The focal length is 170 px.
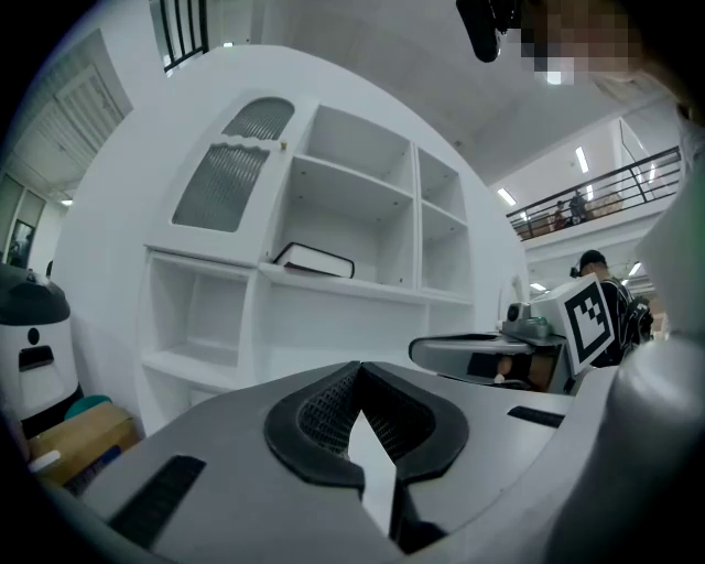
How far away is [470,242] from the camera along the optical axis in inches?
22.84

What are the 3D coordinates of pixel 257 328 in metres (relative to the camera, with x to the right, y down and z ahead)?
(-0.254, 0.124, 0.380)

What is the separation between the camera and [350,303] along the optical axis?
24.97 inches

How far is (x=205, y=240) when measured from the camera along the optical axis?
26.9cm

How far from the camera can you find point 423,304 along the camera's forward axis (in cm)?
75.6

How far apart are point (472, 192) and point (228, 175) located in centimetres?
154.7

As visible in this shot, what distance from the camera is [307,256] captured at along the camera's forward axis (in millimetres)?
339

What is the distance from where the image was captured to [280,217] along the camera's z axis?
44.0cm

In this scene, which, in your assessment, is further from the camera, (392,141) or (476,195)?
(476,195)

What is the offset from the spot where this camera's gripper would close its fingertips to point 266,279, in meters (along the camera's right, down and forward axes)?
(-0.252, -0.057, 0.308)

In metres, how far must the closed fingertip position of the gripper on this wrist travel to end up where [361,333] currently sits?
0.547

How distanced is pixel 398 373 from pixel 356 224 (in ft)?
2.172

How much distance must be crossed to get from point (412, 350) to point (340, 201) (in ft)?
1.831

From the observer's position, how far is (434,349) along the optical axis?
135mm

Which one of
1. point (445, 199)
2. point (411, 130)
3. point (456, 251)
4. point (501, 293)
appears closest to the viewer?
point (456, 251)

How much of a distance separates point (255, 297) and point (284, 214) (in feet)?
1.016

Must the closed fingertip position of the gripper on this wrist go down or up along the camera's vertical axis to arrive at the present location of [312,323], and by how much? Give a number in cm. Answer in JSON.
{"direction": "down", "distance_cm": 10.0}

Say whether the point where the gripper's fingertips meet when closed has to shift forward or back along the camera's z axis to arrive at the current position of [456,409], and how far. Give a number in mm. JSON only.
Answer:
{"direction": "back", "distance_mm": 60}

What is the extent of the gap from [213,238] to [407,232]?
0.522 metres

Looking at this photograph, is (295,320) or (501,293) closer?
(295,320)

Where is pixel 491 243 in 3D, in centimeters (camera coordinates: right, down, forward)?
(106.9, -29.0, 108.4)

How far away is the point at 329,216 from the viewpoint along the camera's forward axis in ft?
2.105

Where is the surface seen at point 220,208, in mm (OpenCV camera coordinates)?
(-302, -161, 294)

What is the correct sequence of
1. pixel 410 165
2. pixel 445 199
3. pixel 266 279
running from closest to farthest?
1. pixel 266 279
2. pixel 410 165
3. pixel 445 199

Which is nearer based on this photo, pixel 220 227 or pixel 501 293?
pixel 220 227

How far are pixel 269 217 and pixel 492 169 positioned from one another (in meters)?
5.385

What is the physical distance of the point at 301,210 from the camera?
0.602m
